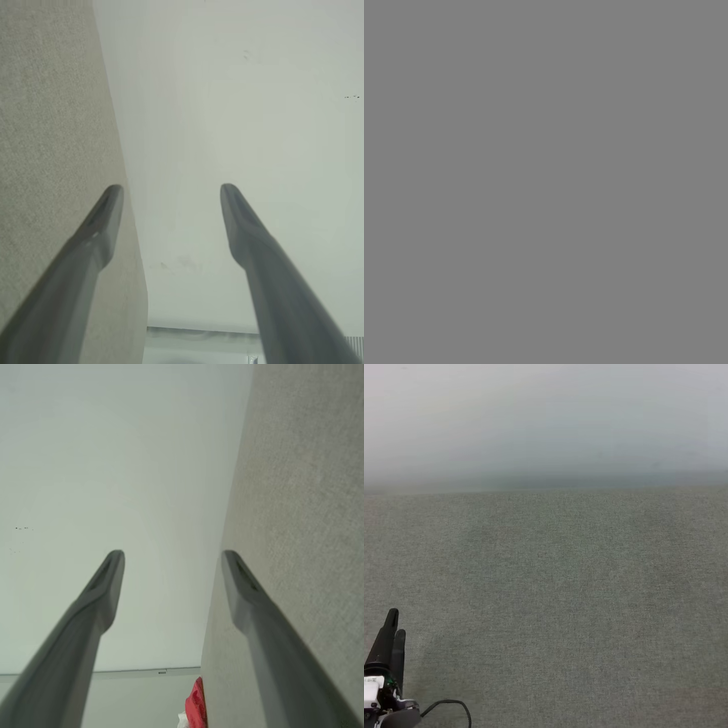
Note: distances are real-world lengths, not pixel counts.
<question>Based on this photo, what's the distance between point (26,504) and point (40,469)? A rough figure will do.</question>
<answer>Approximately 112mm.</answer>
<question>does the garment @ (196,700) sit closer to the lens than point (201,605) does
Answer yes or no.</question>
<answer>Yes.</answer>
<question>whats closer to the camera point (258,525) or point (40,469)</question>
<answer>Point (258,525).</answer>
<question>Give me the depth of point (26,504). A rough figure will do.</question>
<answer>Approximately 631mm.</answer>
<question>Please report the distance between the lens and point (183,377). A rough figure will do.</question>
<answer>Approximately 505mm.</answer>
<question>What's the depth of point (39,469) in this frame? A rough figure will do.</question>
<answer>Approximately 585mm.</answer>
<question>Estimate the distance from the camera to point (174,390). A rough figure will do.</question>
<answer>Approximately 516mm.</answer>
